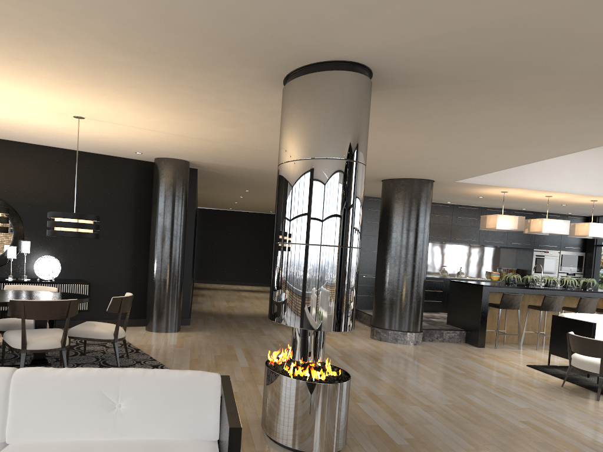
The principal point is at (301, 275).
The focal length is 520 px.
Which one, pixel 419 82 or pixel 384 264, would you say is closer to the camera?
pixel 419 82

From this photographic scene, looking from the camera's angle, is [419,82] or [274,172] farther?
[274,172]

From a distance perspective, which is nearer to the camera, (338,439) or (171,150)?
(338,439)

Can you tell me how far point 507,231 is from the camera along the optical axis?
9627mm

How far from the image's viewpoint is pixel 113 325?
19.8ft

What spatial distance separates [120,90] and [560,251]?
1120 cm

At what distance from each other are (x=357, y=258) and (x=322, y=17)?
1.57 meters

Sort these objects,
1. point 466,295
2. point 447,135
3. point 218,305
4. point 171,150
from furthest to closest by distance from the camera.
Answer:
1. point 218,305
2. point 466,295
3. point 171,150
4. point 447,135

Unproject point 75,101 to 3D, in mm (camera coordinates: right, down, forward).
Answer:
(-2196, -1691, 5042)

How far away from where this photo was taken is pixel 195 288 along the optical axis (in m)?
16.8

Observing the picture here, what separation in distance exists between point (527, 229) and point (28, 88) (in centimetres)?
834

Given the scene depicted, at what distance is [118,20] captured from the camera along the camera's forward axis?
3.11 meters

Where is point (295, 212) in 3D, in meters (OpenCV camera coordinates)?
(-0.04, -0.45, 3.69)

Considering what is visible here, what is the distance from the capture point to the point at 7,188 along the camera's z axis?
293 inches

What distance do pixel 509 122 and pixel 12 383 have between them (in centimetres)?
444

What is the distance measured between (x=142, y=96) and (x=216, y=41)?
1670 millimetres

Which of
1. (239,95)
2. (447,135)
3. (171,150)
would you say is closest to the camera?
(239,95)

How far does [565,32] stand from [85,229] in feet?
15.7

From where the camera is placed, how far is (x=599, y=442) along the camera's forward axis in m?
4.36

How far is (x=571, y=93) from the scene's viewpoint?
3.85 m

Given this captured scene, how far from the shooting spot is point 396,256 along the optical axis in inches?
340

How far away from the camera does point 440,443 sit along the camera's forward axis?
13.4ft

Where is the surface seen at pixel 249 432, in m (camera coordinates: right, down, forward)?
(-0.40, 1.22, 4.06)
